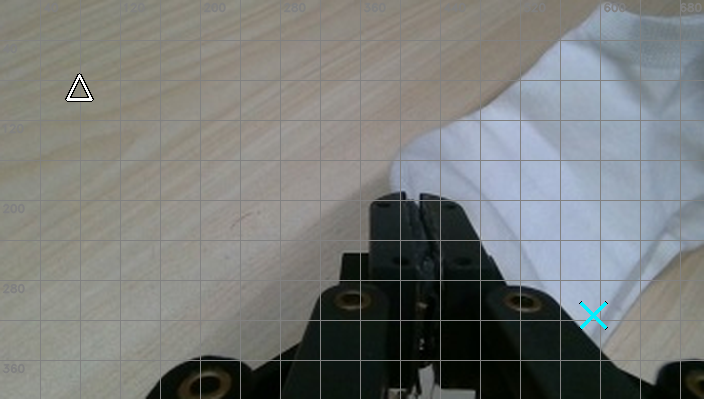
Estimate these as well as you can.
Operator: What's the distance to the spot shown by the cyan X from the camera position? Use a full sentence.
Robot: Looking through the camera, the spot shown by the cyan X is about 15.2 centimetres away.
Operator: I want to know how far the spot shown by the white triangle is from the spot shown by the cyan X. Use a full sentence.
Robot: A straight line from the spot shown by the white triangle to the spot shown by the cyan X would be 22.2 centimetres long.
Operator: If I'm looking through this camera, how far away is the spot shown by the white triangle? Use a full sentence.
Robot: The scene depth at the spot shown by the white triangle is 19.4 centimetres.
